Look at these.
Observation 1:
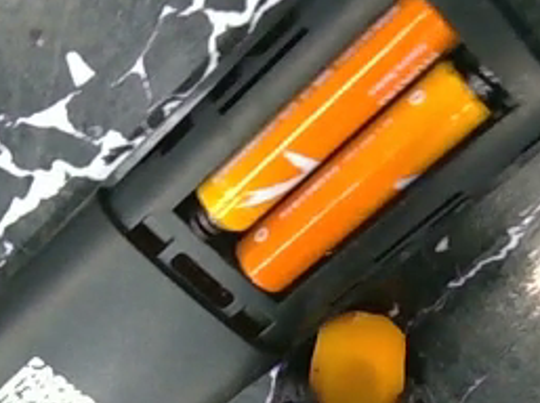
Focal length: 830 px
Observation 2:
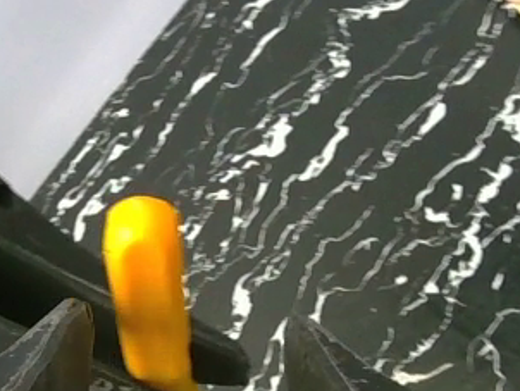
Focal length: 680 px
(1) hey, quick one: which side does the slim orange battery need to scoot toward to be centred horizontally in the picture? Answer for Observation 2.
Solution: right
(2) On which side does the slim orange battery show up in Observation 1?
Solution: right
